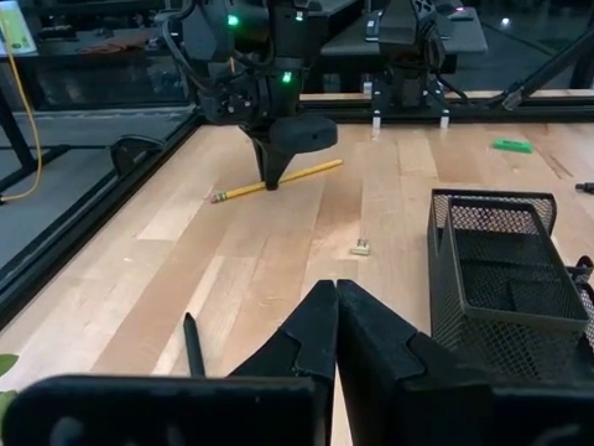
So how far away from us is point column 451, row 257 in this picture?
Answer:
23.8 centimeters
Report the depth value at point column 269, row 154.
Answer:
47.0 centimeters
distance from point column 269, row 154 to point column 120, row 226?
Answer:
19.1 centimeters
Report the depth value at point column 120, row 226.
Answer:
46.1 centimeters
